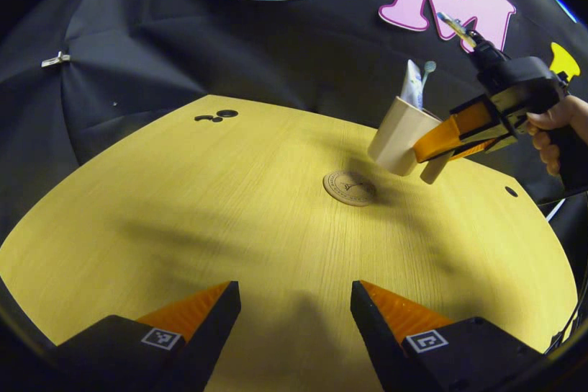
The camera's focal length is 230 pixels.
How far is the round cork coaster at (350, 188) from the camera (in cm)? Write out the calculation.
True size ≈ 9.2 cm
Edge pixels: (325, 175), (375, 200)
Size in the image = √((375 - 325)² + (200 - 175)²) = 56 px
Depth = focal length · true size / size in the image = 230 · 9.2 / 56 = 37.8 cm
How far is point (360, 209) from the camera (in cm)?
32.3
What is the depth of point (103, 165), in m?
0.289
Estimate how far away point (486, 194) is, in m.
0.441
